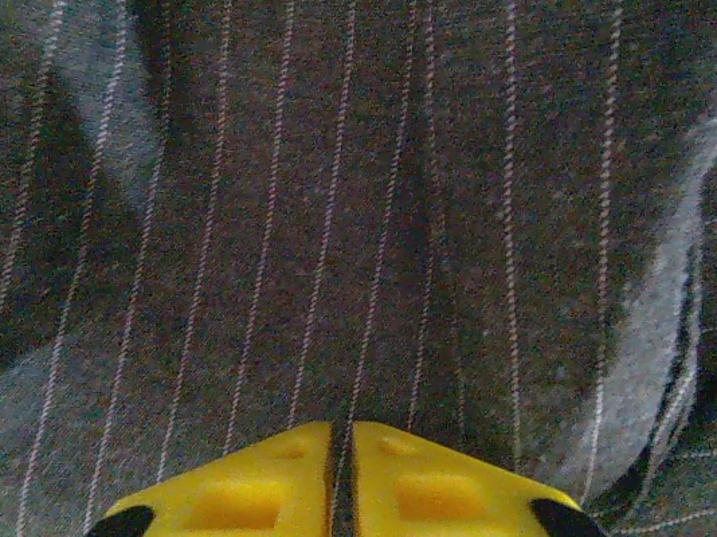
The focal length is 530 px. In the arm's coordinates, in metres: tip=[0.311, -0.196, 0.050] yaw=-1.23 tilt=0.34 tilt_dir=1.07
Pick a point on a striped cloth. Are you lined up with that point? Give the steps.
Striped cloth: pixel (345, 173)
Spot straight below the gripper: (354, 417)
Offset right in the image ≈ -0.002 m
Offset up in the image ≈ 0.047 m
Image right, in the arm's axes = (cos(yaw), sin(yaw)) = (cos(-1.23), sin(-1.23)) = (0.334, -0.942)
Image up, in the arm's axes = (-sin(yaw), cos(yaw)) = (0.942, 0.334)
Move = offset right × image right + offset up × image up = -0.002 × (0.334, -0.942) + 0.047 × (0.942, 0.334) = (0.044, 0.018) m
Goal = tip + move = (0.311, -0.196) + (0.044, 0.018) = (0.355, -0.178) m
Length of the move = √(0.044² + 0.018²) = 0.048 m
Lined up (within 0.02 m)? 0.048 ≥ 0.02, so no
